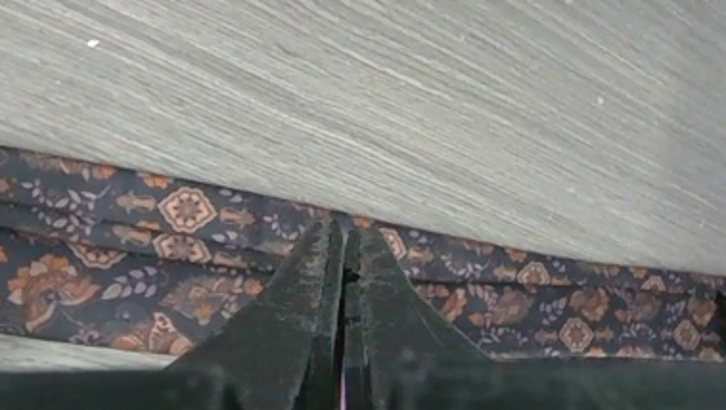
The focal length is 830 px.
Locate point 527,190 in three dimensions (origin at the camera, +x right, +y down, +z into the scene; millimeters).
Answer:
(78, -7, 392)

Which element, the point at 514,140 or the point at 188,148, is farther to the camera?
the point at 514,140

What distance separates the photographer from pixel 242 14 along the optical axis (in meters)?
0.313

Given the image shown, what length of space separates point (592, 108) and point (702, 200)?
99mm

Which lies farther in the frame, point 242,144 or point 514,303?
point 514,303

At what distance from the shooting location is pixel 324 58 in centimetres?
33.3

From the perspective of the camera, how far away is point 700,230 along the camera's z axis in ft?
1.523

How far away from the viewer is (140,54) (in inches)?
11.42

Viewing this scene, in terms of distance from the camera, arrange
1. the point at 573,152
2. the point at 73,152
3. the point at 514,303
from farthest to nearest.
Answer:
the point at 573,152, the point at 514,303, the point at 73,152

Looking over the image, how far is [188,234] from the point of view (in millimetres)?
298

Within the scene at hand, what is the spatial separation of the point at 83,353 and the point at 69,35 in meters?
0.107

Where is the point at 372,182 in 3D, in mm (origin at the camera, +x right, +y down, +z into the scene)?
(4, -10, 343)

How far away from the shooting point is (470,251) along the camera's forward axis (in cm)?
37.0

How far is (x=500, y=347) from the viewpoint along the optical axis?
37.3 centimetres

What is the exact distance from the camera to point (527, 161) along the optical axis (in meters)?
0.393

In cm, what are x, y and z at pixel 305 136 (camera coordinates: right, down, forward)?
(-2.3, -2.7, 32.6)

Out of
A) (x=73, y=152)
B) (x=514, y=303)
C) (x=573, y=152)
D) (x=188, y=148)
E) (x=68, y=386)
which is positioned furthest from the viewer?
(x=573, y=152)

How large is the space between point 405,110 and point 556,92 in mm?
94

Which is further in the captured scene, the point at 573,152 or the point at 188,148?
the point at 573,152

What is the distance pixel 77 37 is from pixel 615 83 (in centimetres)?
27.6

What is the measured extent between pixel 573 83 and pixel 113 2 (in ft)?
0.761

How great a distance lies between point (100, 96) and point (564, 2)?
9.49 inches

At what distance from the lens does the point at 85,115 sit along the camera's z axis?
0.279 metres
